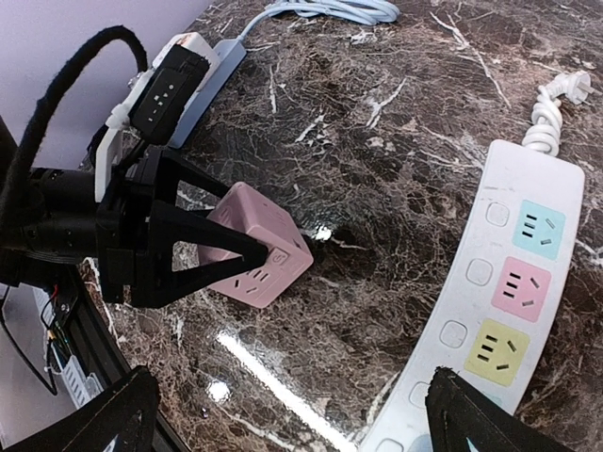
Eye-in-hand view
<question>If the white strip @ (x=513, y=293) were knocked directly away from the pink socket cube @ (x=273, y=228), would it slide toward the right or left edge of the picture?</question>
<answer>right</answer>
<question>Sweeping sideways from the photo's centre, which direction gets you to the white strip @ (x=513, y=293) before you hit the edge, right or left?</question>
<answer>right</answer>
